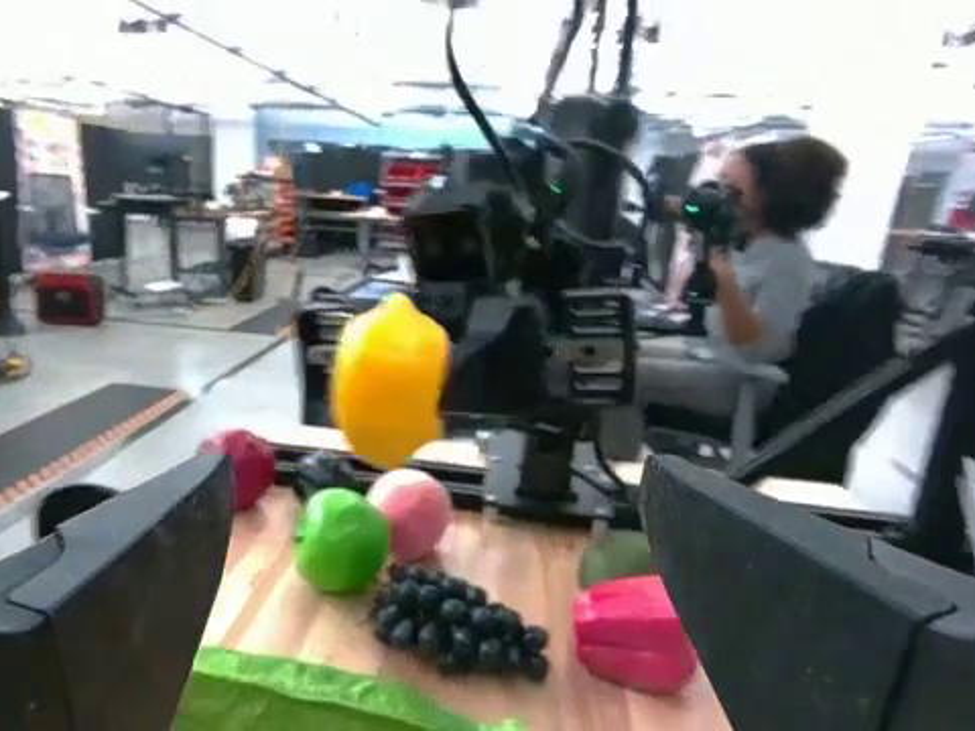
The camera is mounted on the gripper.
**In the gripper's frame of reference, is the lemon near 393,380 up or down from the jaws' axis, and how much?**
Down by 2.2 centimetres

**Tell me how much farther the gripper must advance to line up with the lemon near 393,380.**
10.6 centimetres

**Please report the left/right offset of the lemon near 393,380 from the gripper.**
Left by 1.0 centimetres

